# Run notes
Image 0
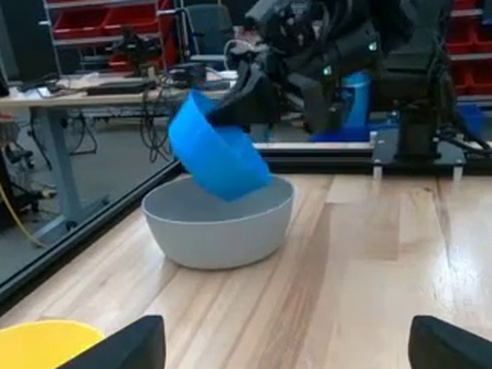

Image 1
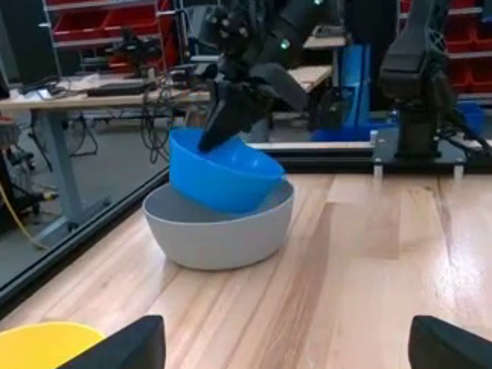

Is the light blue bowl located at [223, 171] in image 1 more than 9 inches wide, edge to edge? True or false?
False
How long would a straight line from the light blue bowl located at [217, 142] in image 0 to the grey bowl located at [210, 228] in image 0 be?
In the real scene, the light blue bowl located at [217, 142] in image 0 and the grey bowl located at [210, 228] in image 0 are separated by 3.1 inches, point to point.
